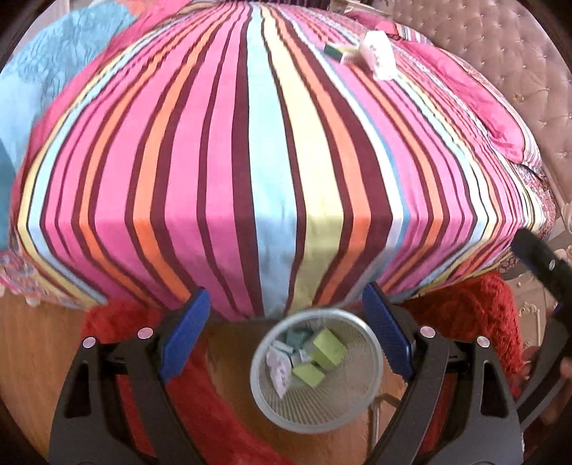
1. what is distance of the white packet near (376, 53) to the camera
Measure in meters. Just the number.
0.248
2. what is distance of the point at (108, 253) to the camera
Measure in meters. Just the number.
0.145
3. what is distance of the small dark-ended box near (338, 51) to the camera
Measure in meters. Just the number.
0.279
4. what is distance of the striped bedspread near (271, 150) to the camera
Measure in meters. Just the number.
0.172
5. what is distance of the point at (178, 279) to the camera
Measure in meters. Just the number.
0.186
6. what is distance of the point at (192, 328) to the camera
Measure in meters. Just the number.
0.087
